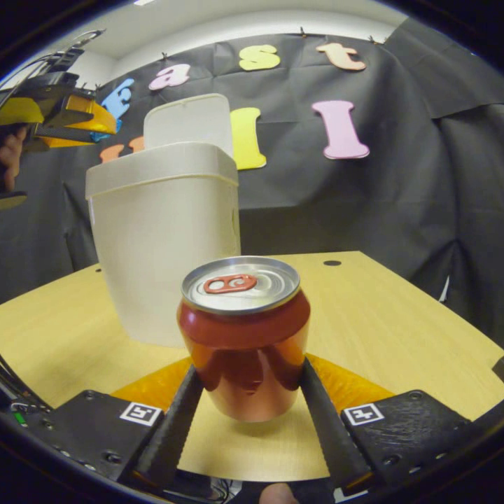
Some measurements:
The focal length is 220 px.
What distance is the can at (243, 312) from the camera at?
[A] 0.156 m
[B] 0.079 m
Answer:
[B] 0.079 m
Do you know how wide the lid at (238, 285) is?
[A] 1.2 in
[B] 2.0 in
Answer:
[B] 2.0 in
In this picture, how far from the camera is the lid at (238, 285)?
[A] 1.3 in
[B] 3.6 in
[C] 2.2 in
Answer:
[B] 3.6 in
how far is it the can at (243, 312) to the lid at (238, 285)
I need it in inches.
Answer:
0.7 in
